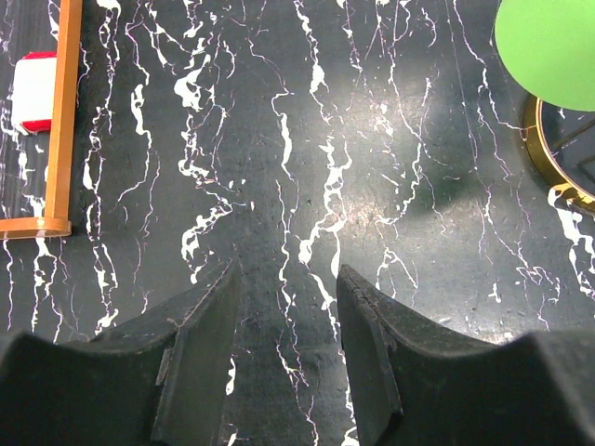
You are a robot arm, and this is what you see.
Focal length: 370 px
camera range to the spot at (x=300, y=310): 31 cm
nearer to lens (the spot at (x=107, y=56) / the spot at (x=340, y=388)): the spot at (x=340, y=388)
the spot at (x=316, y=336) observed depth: 31 cm
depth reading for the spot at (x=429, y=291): 30 cm
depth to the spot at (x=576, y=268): 29 cm
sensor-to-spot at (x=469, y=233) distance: 30 cm
